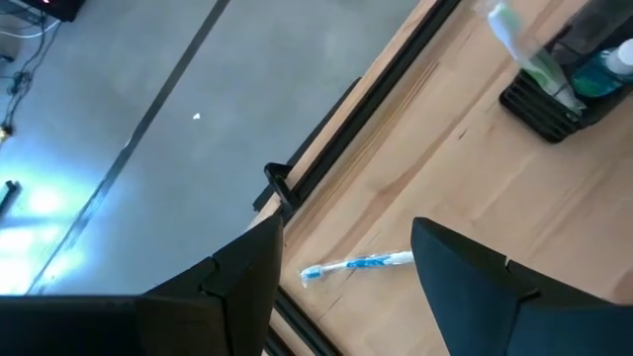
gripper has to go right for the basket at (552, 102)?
Yes.
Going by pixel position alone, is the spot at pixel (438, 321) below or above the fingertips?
Below.
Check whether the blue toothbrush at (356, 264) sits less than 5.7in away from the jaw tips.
No.
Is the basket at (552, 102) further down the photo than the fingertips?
No.
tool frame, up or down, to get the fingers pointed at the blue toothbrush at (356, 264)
Down.
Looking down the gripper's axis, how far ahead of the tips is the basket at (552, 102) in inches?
About 9.0in.
